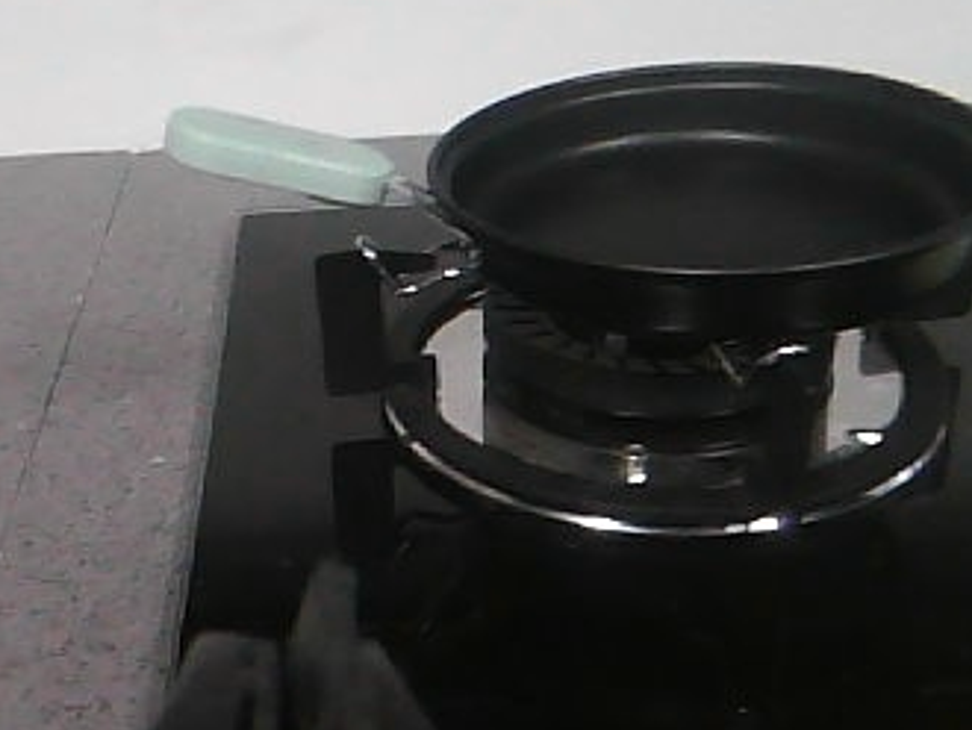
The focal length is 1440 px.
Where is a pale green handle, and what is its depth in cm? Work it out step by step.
Position in the image: (257, 151)
Edge pixels: (165, 130), (389, 181)
Apparent size = sqrt((389 - 165)^2 + (181 - 130)^2) = 230 px
True size: about 6.3 cm
Distance = focal length * true size / apparent size = 1440 * 6.3 / 230 = 39.4 cm
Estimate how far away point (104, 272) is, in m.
0.608
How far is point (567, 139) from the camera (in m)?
0.495
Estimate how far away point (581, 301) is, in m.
0.386
